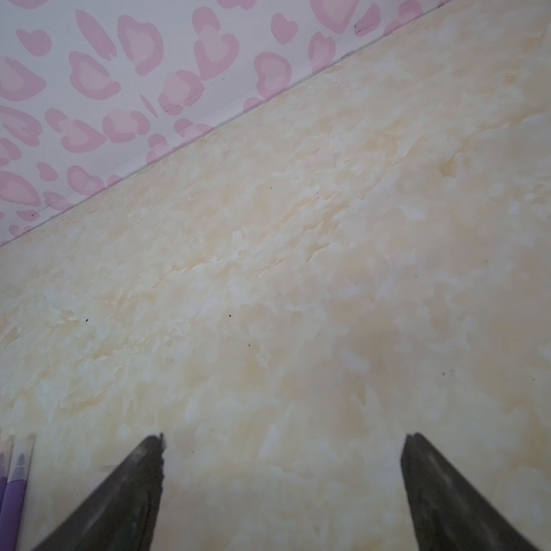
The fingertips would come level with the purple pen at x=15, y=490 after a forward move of 12 centimeters.
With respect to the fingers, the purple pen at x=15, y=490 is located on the left.
